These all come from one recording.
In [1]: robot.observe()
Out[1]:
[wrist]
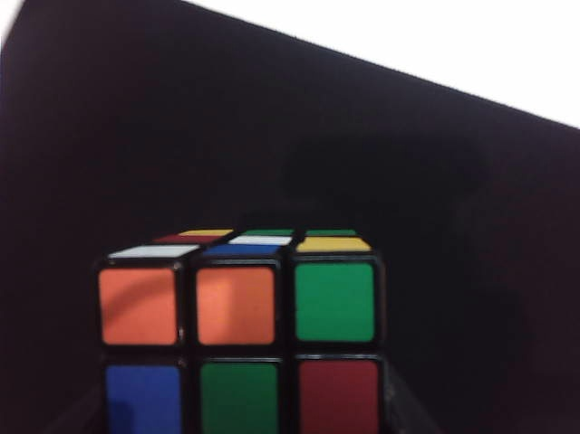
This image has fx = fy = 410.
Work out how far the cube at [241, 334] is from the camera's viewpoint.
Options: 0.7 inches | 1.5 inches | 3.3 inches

3.3 inches

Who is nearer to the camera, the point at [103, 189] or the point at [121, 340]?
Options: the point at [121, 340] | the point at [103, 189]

the point at [121, 340]

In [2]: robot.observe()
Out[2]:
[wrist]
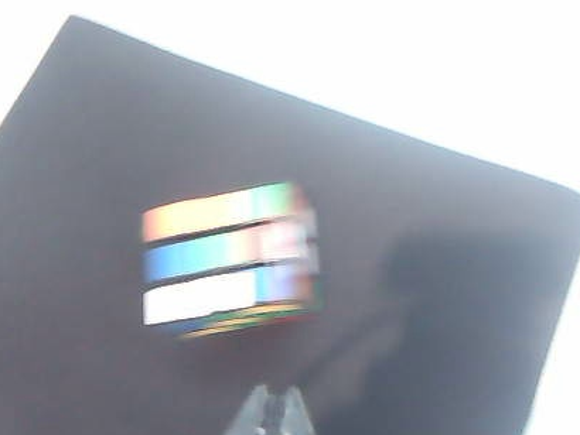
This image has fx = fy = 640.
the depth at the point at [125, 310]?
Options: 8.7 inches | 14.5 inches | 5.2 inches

14.5 inches

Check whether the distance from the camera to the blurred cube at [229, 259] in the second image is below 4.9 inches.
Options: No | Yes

No

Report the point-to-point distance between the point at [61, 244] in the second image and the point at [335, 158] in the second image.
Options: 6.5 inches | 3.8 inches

6.5 inches

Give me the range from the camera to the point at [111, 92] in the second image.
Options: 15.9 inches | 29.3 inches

15.9 inches

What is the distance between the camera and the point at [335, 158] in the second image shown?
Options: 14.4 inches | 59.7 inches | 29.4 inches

14.4 inches

